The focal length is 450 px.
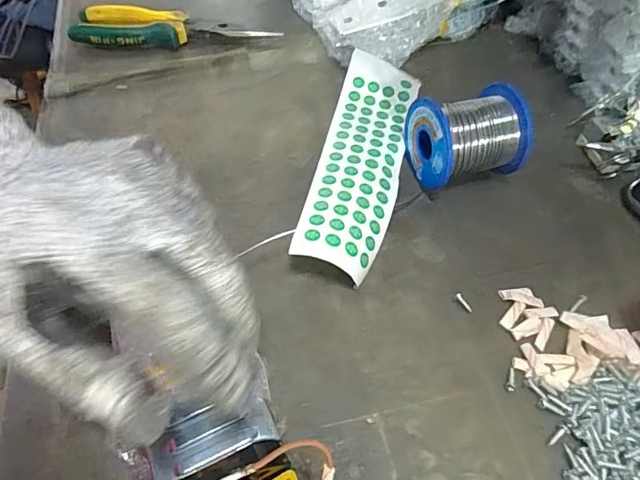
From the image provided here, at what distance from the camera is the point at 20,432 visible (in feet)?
0.76

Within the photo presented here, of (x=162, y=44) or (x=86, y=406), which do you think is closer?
(x=86, y=406)

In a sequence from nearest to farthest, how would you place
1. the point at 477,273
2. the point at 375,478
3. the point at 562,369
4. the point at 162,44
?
the point at 375,478 → the point at 562,369 → the point at 477,273 → the point at 162,44

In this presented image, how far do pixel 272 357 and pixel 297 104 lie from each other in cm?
22.2

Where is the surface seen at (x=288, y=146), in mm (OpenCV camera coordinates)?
(-25, -73, 357)

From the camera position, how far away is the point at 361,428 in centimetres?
24.5

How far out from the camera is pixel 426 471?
0.23 metres

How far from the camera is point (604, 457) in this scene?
236mm

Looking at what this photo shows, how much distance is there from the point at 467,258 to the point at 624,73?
207mm

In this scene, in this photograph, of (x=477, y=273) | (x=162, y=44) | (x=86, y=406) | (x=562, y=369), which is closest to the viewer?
(x=86, y=406)

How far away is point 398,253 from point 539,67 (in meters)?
0.26

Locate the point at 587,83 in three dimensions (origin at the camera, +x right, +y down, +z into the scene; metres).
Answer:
(0.225, -0.132, 0.396)

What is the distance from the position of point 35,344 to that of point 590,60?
1.458 ft

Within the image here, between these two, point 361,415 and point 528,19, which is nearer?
point 361,415

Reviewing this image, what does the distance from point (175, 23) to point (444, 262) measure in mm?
328

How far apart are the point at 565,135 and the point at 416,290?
7.79 inches

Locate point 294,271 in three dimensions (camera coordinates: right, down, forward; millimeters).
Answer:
(-17, 20, 298)

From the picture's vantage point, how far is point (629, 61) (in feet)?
1.19

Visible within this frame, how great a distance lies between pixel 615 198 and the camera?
34.3cm

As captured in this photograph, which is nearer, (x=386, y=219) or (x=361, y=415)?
(x=361, y=415)

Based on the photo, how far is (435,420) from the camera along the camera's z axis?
0.813 feet

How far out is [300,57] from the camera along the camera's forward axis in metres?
0.42

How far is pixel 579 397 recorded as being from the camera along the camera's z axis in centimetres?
25.5
